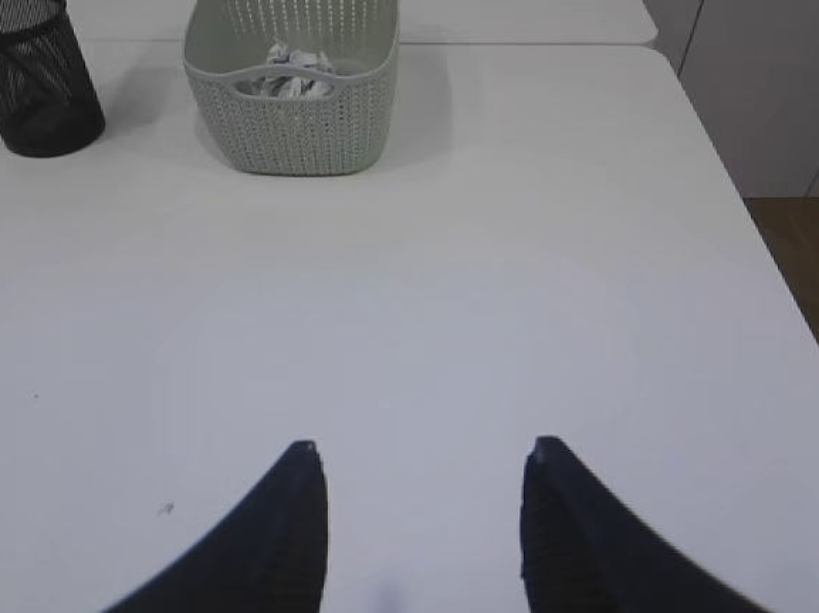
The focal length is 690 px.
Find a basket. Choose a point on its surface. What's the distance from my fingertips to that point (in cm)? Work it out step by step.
Where the fingertips would meet: at (420, 460), depth ~ 12.1 cm
Basket: at (342, 105), depth ~ 48.9 cm
Ahead = object depth - fingertip depth = 48.9 - 12.1 = 36.8 cm
Right of the fingertips ~ -5.8 cm
Down from the fingertips ~ -17.1 cm
Distance = sqrt(ahead**2 + right**2 + down**2) = sqrt(36.8**2 + (-5.8)**2 + (-17.1)**2) = 41.0 cm
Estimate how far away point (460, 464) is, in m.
0.381
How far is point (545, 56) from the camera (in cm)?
68.3
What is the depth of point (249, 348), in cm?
43.2
